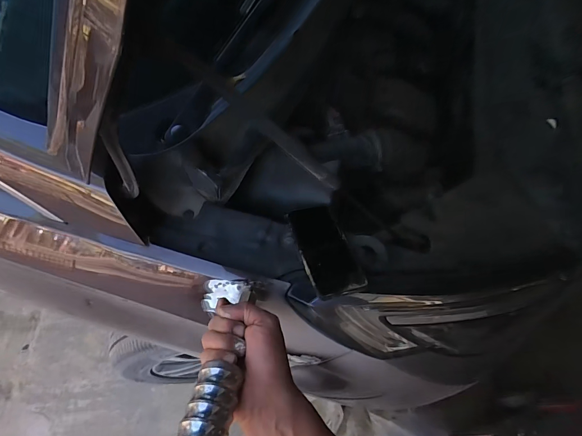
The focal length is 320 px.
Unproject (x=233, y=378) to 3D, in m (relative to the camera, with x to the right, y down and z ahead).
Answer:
(-0.059, 0.165, 0.333)

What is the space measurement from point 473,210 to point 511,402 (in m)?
0.82

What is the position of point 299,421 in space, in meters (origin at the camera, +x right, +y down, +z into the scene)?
(0.008, 0.206, 0.330)

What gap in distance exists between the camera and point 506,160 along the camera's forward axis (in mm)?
683

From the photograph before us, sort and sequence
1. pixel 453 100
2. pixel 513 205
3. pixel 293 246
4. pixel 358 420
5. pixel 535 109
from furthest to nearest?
pixel 358 420
pixel 453 100
pixel 535 109
pixel 513 205
pixel 293 246

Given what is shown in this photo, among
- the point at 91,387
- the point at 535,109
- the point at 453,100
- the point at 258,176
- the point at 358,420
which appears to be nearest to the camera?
the point at 258,176

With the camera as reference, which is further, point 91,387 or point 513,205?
point 91,387

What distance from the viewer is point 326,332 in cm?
49.5

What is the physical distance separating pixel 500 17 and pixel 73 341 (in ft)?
6.79

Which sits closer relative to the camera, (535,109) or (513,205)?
(513,205)

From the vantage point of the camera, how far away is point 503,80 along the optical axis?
866mm

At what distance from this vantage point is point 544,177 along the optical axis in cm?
60.2

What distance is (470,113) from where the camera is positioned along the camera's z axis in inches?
35.25

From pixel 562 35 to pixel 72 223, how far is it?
123.1 centimetres

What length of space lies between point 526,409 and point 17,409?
77.44 inches

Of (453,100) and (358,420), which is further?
(358,420)

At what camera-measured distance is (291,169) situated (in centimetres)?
56.6

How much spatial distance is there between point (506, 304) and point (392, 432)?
0.63 m

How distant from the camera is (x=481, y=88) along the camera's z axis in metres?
0.89

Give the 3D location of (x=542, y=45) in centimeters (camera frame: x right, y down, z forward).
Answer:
(68.3, -46.7, 88.1)

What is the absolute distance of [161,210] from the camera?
530 mm

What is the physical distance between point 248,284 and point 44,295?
5.392ft

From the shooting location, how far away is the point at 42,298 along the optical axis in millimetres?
1593
